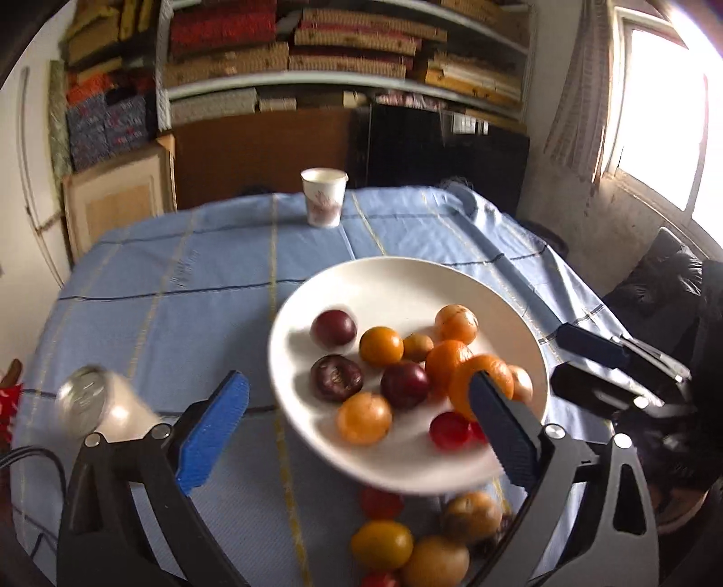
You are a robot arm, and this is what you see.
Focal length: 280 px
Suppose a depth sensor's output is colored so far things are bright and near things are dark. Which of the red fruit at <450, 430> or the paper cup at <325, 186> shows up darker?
The red fruit
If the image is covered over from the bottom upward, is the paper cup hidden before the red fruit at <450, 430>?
No
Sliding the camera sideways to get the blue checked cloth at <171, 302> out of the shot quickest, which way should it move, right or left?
Right
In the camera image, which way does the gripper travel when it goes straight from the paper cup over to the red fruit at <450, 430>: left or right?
Right
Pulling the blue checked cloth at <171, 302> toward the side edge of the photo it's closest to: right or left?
Left
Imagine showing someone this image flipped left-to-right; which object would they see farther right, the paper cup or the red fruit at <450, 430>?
The paper cup
